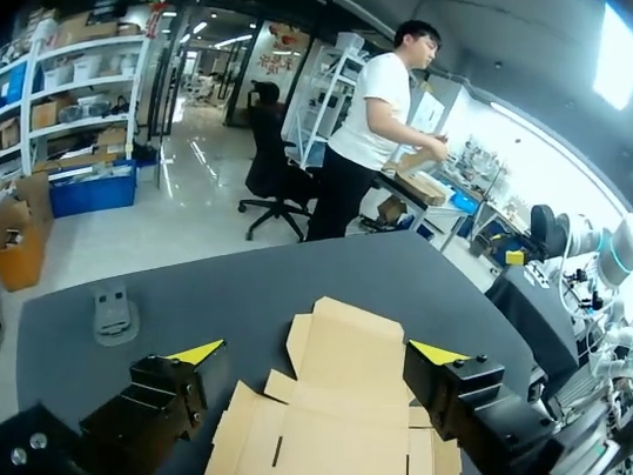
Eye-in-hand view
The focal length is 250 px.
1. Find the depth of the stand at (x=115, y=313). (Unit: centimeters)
26.2cm.
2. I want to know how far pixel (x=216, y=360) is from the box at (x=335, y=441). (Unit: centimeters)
27.3cm.
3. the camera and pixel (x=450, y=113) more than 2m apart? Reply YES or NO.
YES.
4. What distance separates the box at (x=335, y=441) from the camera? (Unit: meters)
0.244m.
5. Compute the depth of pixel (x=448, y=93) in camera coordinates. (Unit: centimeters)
347.8cm.
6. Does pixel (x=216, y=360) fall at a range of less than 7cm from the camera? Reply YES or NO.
NO.
